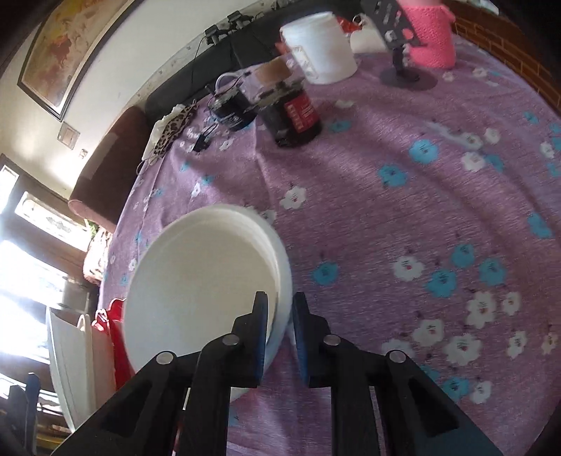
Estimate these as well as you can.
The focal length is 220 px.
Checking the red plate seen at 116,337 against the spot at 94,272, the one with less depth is the red plate seen at 116,337.
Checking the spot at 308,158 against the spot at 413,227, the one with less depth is the spot at 413,227.
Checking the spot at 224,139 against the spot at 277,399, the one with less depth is the spot at 277,399.
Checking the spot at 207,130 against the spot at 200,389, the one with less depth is the spot at 200,389.
